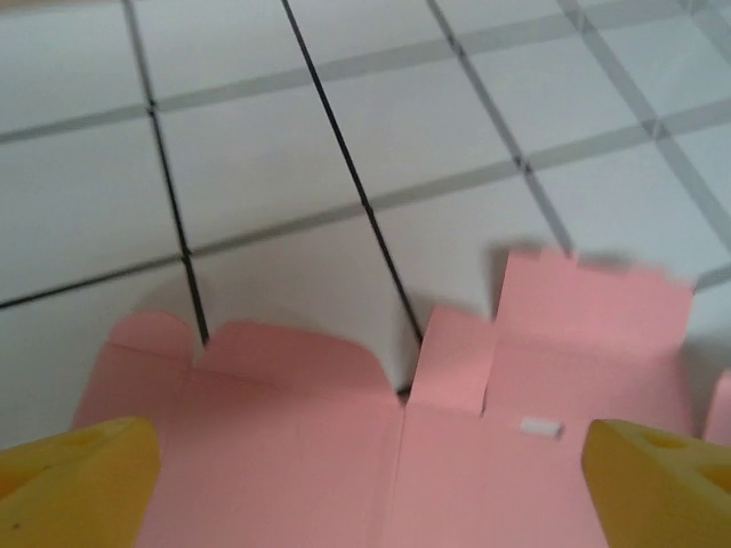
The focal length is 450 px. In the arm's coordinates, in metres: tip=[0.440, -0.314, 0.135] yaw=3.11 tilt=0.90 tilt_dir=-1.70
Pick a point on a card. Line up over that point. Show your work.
Card: at (344, 435)
Spot straight below the gripper: (337, 464)
Gap right in the picture ≈ 0.004 m
Gap up in the picture ≈ 0.012 m
Picture right, in the arm's axes = (cos(yaw), sin(yaw)) = (cos(3.11), sin(3.11)) = (-1.000, 0.032)
Picture up, in the arm's axes = (-sin(yaw), cos(yaw)) = (-0.032, -1.000)
Move = gap right · picture right + gap up · picture up = 0.004 · (-1.000, 0.032) + 0.012 · (-0.032, -1.000) = (-0.004, -0.012) m
New position = tip + move = (0.440, -0.314) + (-0.004, -0.012) = (0.436, -0.326) m
Distance to move = √((-0.004)² + (-0.012)²) = 0.013 m
Already lined up (within 0.02 m)? 0.013 < 0.02, so yes
